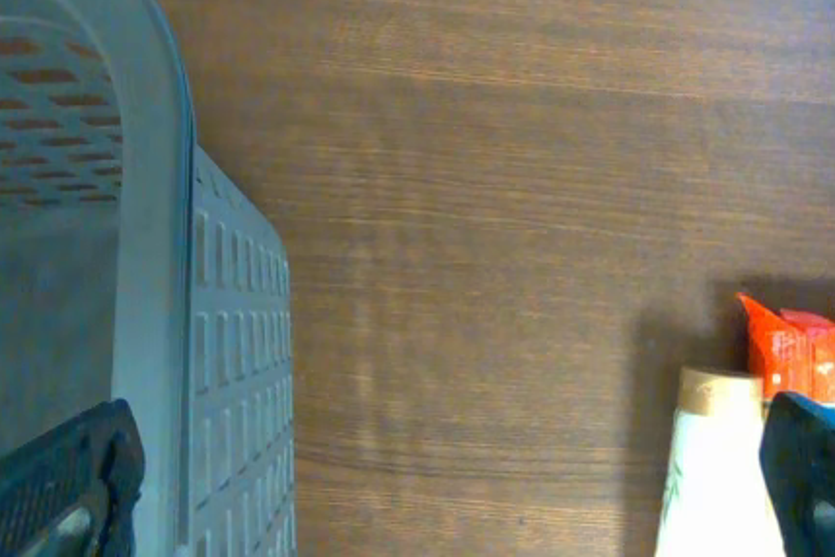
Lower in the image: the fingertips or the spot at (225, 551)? the spot at (225, 551)
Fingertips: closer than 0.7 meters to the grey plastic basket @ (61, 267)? yes
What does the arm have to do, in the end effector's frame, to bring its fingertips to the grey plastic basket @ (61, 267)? left: 0.271 meters, down: 0.154 meters, forward: 0.297 meters
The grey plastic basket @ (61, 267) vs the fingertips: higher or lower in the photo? higher
